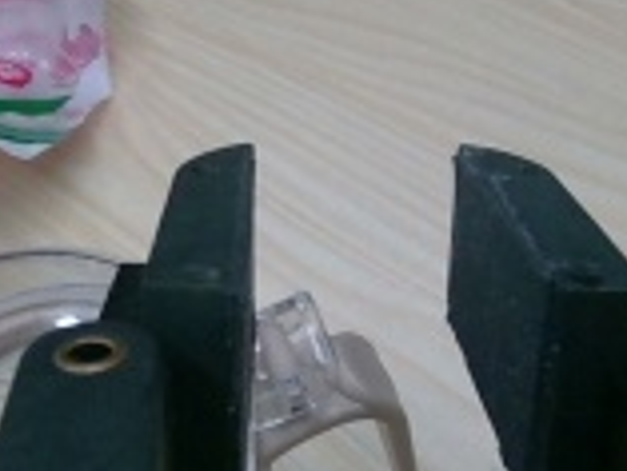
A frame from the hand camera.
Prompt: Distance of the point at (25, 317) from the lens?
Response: It's about 0.174 m away.

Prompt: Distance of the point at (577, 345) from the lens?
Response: It's about 0.077 m away.

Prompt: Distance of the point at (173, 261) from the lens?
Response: It's about 0.078 m away.

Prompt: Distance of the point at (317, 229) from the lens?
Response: It's about 0.298 m away.

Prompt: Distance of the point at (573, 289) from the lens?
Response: It's about 0.075 m away.

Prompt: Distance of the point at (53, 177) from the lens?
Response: It's about 0.330 m away.

